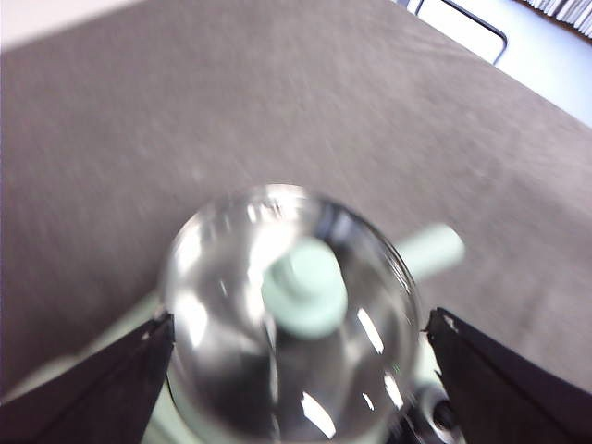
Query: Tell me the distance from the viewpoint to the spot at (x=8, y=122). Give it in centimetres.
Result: 44.3 centimetres
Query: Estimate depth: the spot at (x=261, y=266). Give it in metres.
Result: 0.251 metres
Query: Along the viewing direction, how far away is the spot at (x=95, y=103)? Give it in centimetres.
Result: 48.5 centimetres
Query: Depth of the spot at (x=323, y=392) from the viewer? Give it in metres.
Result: 0.225 metres
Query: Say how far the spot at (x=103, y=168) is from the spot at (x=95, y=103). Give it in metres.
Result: 0.098 metres
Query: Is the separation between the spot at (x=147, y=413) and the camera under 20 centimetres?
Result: Yep
